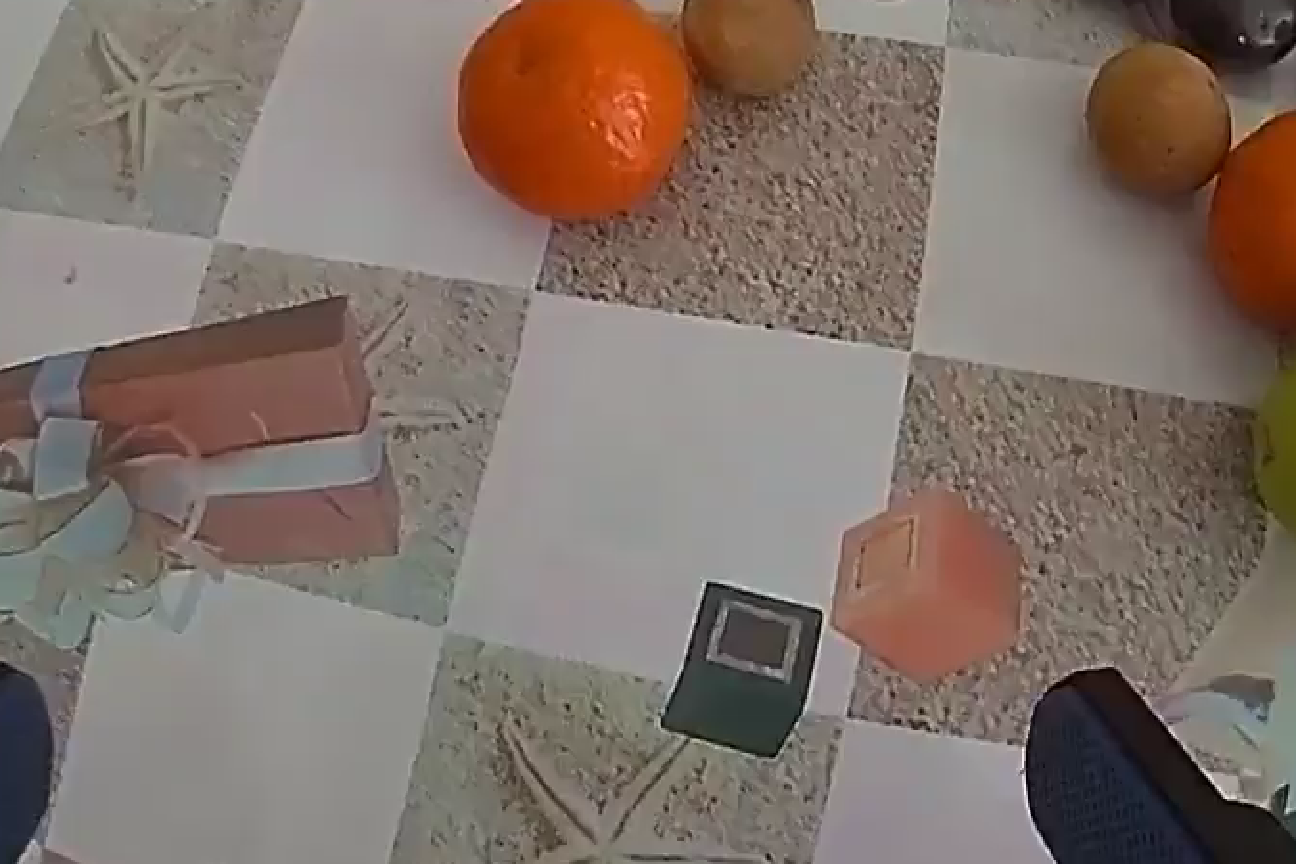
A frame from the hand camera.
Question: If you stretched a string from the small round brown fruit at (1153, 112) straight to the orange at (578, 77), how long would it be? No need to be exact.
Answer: 4 in

